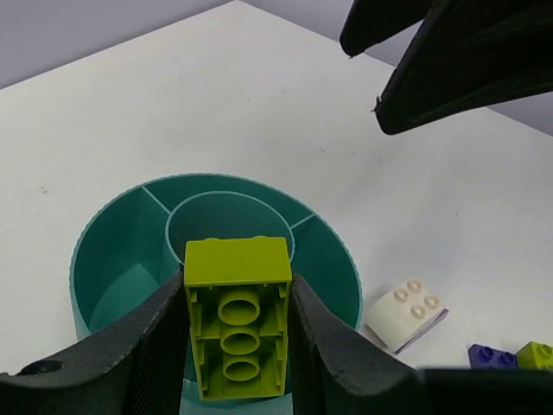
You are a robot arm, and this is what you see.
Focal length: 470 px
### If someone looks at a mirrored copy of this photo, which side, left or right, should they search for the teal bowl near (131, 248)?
Right.

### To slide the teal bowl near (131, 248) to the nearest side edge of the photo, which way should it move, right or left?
Left.

